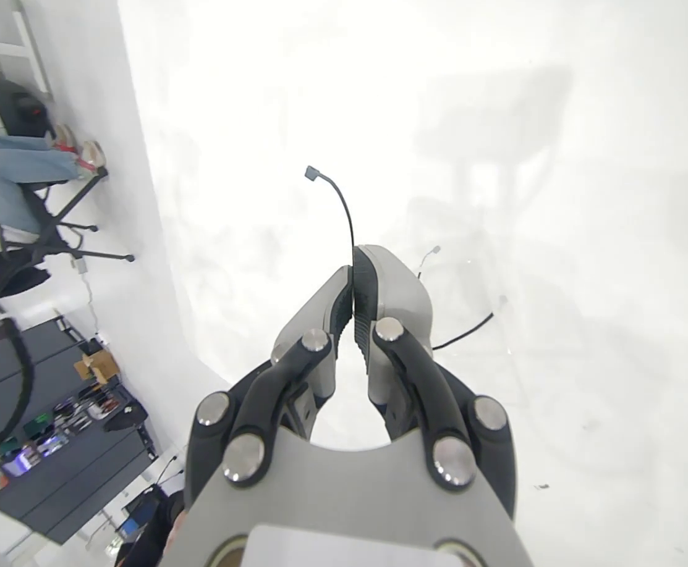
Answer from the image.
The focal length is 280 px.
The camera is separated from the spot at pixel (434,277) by 190 millimeters.
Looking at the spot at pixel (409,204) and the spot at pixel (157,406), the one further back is the spot at pixel (157,406).
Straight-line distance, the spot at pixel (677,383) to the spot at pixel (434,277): 134 millimeters.
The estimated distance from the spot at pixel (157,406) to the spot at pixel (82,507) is 1727 millimeters.
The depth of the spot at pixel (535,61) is 115 millimeters.
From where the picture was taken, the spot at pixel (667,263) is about 124 millimeters away.
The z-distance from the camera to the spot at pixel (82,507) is 3878 millimeters.
